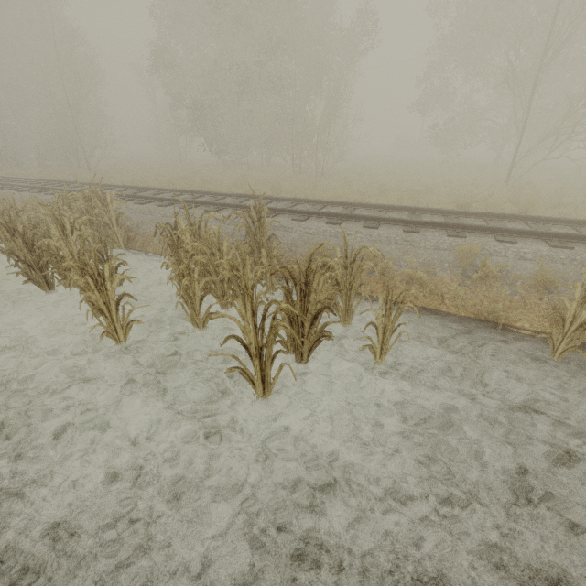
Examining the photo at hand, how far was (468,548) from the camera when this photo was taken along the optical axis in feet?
7.95

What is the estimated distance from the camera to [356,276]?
453 cm

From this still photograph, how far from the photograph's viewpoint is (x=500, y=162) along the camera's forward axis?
2500 centimetres

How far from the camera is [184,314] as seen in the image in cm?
564

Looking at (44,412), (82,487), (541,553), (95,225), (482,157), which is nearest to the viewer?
(541,553)

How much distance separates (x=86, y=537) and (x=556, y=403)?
17.2 feet

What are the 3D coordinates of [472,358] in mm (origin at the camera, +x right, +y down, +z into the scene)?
(2678, 979, 4383)

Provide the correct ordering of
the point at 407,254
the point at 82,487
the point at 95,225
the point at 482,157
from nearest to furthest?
the point at 82,487
the point at 407,254
the point at 95,225
the point at 482,157

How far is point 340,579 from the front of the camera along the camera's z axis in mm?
2264

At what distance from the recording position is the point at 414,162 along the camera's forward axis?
2577 centimetres

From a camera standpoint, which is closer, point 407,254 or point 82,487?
point 82,487

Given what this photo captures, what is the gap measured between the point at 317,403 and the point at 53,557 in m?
2.73

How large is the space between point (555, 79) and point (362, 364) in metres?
30.6

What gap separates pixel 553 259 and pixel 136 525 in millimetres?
7870

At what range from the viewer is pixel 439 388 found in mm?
3896

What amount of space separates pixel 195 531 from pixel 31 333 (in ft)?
15.6

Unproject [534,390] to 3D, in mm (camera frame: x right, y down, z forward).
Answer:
(3162, 1278, 3840)

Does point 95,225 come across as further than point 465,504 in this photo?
Yes

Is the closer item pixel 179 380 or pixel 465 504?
pixel 465 504

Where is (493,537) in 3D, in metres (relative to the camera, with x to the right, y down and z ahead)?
(1.70, 2.07, 2.49)

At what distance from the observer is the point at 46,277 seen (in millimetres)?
6008

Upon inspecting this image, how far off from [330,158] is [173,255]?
1105 inches

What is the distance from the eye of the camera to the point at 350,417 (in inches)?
139
